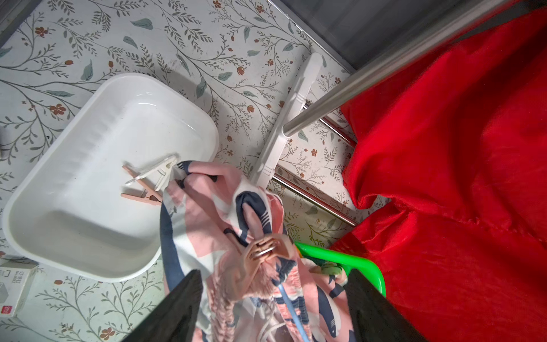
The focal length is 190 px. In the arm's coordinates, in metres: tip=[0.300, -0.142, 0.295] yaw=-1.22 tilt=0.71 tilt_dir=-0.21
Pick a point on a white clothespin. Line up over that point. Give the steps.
White clothespin: at (164, 166)
Spot straight below the gripper: (210, 217)
Offset right in the image ≈ -0.075 m
Offset up in the image ≈ 0.080 m
Image right, in the arm's axes = (cos(yaw), sin(yaw)) = (cos(-1.22), sin(-1.22)) = (0.344, -0.939)
Image up, in the arm's axes = (-sin(yaw), cos(yaw)) = (0.939, 0.344)
Move = offset right * image right + offset up * image up = -0.075 * (0.344, -0.939) + 0.080 * (0.939, 0.344) = (0.049, 0.098) m
New position = tip + move = (0.300, -0.142) + (0.049, 0.098) = (0.349, -0.044) m
Length of the move = sqrt(0.049^2 + 0.098^2) = 0.110 m
Already lined up (within 0.02 m)? 0.110 >= 0.02, so no
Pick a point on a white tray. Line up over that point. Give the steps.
White tray: at (71, 225)
Spot straight below the gripper: (210, 217)
Offset right in the image ≈ -0.187 m
Offset up in the image ≈ -0.001 m
Image right, in the arm's axes = (cos(yaw), sin(yaw)) = (cos(-1.22), sin(-1.22)) = (0.344, -0.939)
Image up, in the arm's axes = (-sin(yaw), cos(yaw)) = (0.939, 0.344)
Move = offset right * image right + offset up * image up = -0.187 * (0.344, -0.939) + (-0.001) * (0.939, 0.344) = (-0.065, 0.175) m
New position = tip + move = (0.300, -0.142) + (-0.065, 0.175) = (0.235, 0.033) m
Length of the move = sqrt((-0.065)^2 + 0.175^2) = 0.187 m
Already lined up (within 0.02 m)? 0.187 >= 0.02, so no
